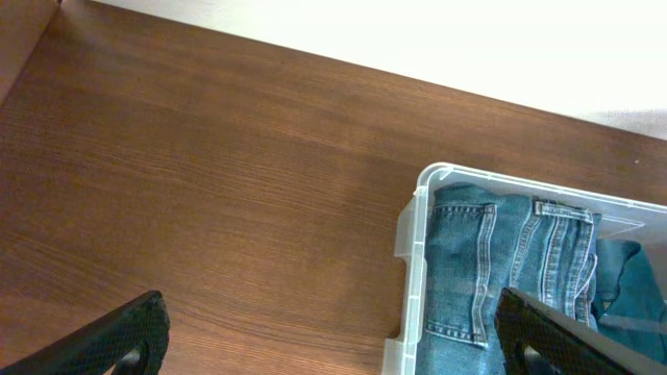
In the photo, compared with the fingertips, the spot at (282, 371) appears lower.
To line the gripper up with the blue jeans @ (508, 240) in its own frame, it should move 0.182 m right and 0.132 m down.
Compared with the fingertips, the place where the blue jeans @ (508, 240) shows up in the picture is higher.
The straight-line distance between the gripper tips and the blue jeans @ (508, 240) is 0.317 m.
